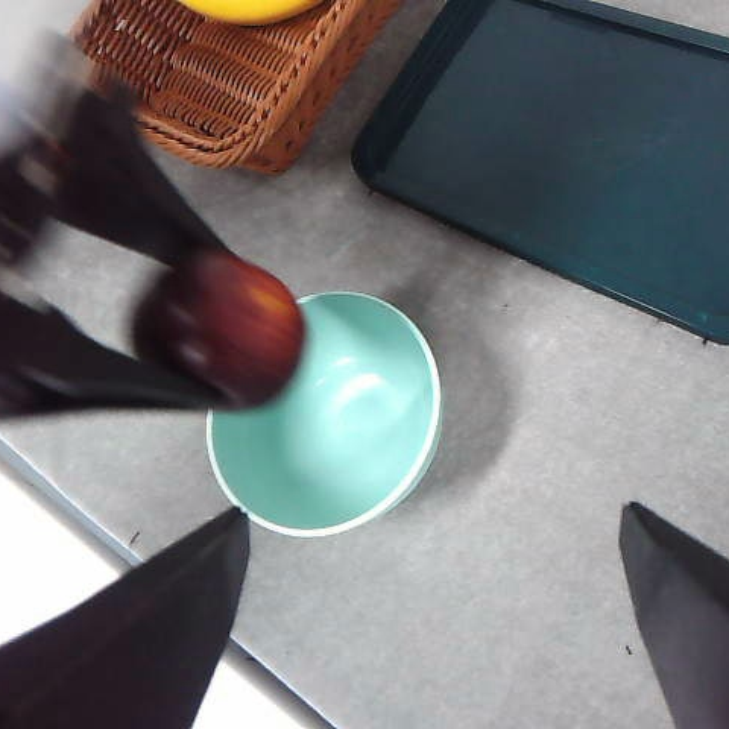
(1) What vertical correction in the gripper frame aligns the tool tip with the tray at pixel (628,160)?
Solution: 39 mm up.
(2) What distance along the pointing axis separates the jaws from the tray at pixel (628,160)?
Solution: 290 mm.
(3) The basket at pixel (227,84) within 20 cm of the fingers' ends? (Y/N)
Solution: N.
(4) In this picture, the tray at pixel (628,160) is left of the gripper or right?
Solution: Right.
